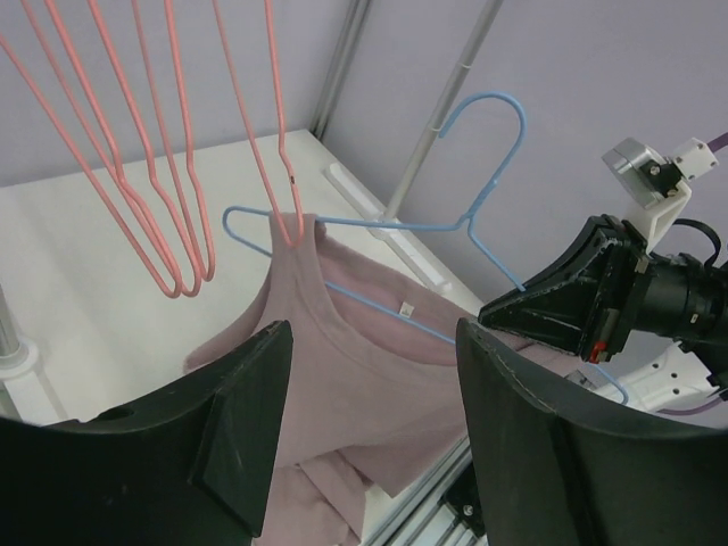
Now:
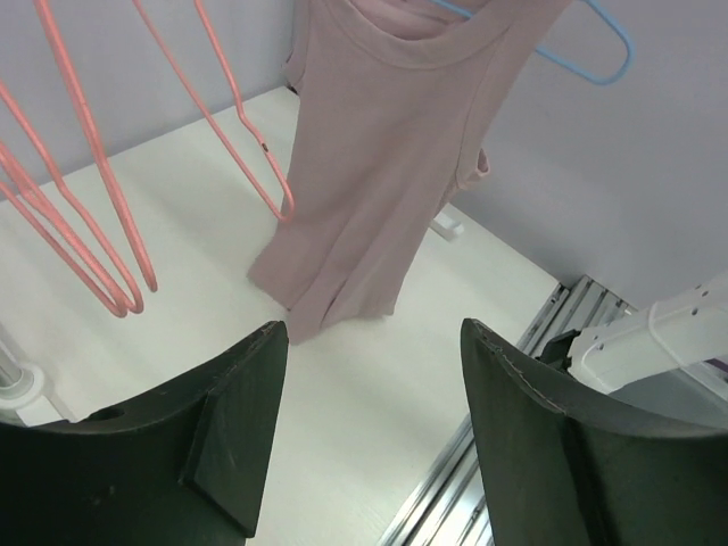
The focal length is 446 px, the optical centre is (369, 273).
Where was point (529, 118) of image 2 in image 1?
[525, 199]
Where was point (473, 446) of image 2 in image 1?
[435, 491]
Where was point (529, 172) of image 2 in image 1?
[518, 246]
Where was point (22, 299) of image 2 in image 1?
[28, 277]
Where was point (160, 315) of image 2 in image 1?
[159, 316]
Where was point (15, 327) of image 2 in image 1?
[17, 301]
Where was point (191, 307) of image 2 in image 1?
[189, 314]
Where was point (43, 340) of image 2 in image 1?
[42, 319]
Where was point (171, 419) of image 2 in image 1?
on the gripper
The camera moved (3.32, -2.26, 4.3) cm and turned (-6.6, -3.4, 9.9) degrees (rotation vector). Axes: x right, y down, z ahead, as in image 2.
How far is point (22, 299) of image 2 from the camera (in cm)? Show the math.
Same point in image 1: (28, 277)
Lens distortion: small
With the camera's turn undone = (28, 277) rotated by (6.6, 3.4, -9.9) degrees = (70, 281)
Disparity in x = 70 - 22 = 48 px
Pixels from centre = 70 - 369 = -299 px
Depth = (focal length * move right - pixels from centre * move ahead) / disparity = (446 * 3.32 - (-299) * 4.3) / 48 = (1480.72 - (-1285.7)) / 48 = 2766.42 / 48 = 57.6 cm
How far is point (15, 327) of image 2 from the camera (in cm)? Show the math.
Same point in image 1: (17, 301)
Lens distortion: small
With the camera's turn undone = (17, 301) rotated by (6.6, 3.4, -9.9) degrees = (66, 305)
Disparity in x = 66 - 15 = 51 px
Pixels from centre = 66 - 369 = -303 px
Depth = (focal length * move right - pixels from centre * move ahead) / disparity = (446 * 3.32 - (-303) * 4.3) / 51 = (1480.72 - (-1302.9)) / 51 = 2783.62 / 51 = 54.6 cm
